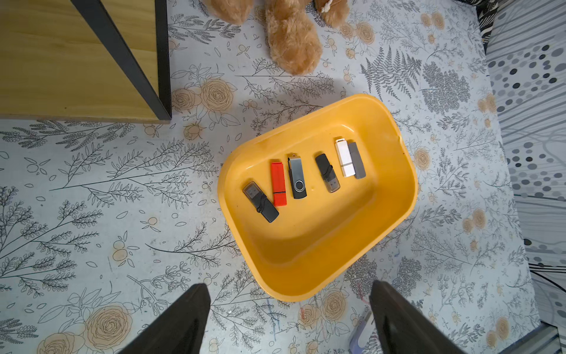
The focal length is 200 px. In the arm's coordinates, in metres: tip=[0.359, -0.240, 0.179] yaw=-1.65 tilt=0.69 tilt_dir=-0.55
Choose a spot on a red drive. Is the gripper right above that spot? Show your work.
Red drive: pixel (278, 176)
Where the gripper would land: (246, 246)
Error right in the picture: about 0.049 m
Error up in the picture: about 0.076 m
Picture right, in the arm's axes = (cos(yaw), sin(yaw)) = (cos(-1.65), sin(-1.65)) = (-0.079, -0.997)
Picture up, in the arm's axes = (-sin(yaw), cos(yaw)) = (0.997, -0.079)
Move = error right * picture right + error up * picture up = 0.049 * (-0.079, -0.997) + 0.076 * (0.997, -0.079) = (0.072, -0.055) m
New position = tip + move = (0.359, -0.240) + (0.072, -0.055) = (0.431, -0.295) m
Distance to move = sqrt(0.072^2 + (-0.055)^2) = 0.091 m
Lined up (within 0.02 m)? 0.091 >= 0.02, so no
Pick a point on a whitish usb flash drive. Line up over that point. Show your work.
Whitish usb flash drive: pixel (342, 150)
Where the gripper would land: (246, 246)
Error right in the picture: about 0.152 m
Error up in the picture: about 0.117 m
Picture right, in the arm's axes = (cos(yaw), sin(yaw)) = (cos(-1.65), sin(-1.65)) = (-0.079, -0.997)
Picture up, in the arm's axes = (-sin(yaw), cos(yaw)) = (0.997, -0.079)
Move = error right * picture right + error up * picture up = 0.152 * (-0.079, -0.997) + 0.117 * (0.997, -0.079) = (0.105, -0.161) m
New position = tip + move = (0.359, -0.240) + (0.105, -0.161) = (0.464, -0.401) m
Distance to move = sqrt(0.105^2 + (-0.161)^2) = 0.192 m
Lined up before the move (within 0.02 m)? 0.192 >= 0.02, so no
